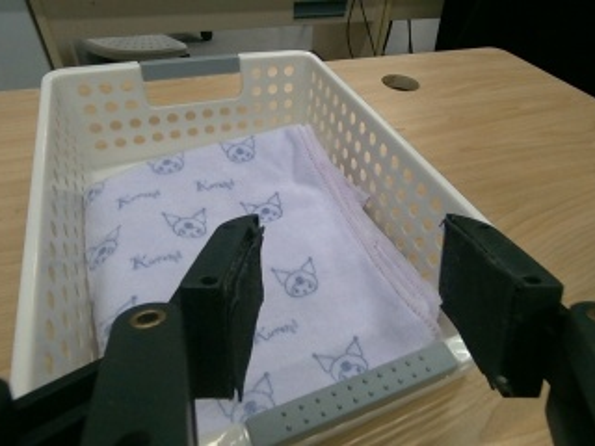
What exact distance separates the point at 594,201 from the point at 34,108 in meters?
0.550

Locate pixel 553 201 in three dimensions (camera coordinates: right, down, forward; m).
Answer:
(0.231, -0.019, 0.354)

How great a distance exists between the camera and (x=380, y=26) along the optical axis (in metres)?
1.564

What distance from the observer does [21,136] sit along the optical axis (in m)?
0.379

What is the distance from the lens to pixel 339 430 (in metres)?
0.202

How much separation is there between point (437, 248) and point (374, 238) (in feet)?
0.158

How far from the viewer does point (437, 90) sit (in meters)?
0.510

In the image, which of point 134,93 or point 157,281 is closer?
point 157,281

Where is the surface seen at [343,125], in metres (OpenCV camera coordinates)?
(0.036, -0.077, 0.317)

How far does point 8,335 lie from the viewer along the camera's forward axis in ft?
0.765

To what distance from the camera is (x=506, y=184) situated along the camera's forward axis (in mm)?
369

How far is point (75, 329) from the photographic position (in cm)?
19.4

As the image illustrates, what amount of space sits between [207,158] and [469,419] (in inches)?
9.22

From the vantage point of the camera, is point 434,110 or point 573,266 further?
point 434,110

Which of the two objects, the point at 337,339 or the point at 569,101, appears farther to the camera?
the point at 569,101

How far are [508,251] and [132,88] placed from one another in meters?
0.315

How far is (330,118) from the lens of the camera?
335 millimetres

